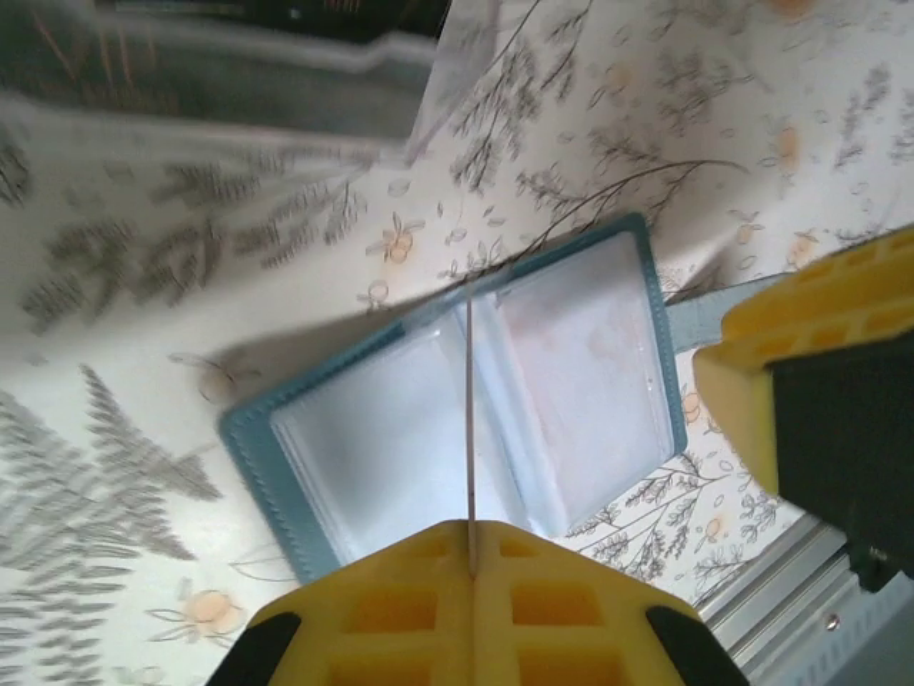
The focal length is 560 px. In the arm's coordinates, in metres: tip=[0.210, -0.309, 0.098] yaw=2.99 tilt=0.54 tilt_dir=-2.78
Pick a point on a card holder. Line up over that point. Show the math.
Card holder: pixel (350, 458)
Spot straight below the gripper: (343, 413)
Error right in the picture ≈ 0.002 m
Error up in the picture ≈ -0.015 m
Picture right, in the arm's axes = (cos(yaw), sin(yaw)) = (cos(2.99), sin(2.99)) = (-0.989, 0.151)
Picture up, in the arm's axes = (-sin(yaw), cos(yaw)) = (-0.151, -0.989)
Move = error right × picture right + error up × picture up = 0.002 × (-0.989, 0.151) + (-0.015) × (-0.151, -0.989) = (0.000, 0.015) m
Target = tip + move = (0.210, -0.309) + (0.000, 0.015) = (0.210, -0.294) m
Distance to move = √(0.000² + 0.015²) = 0.015 m
Lined up to begin with (within 0.02 m)? 0.015 < 0.02, so yes
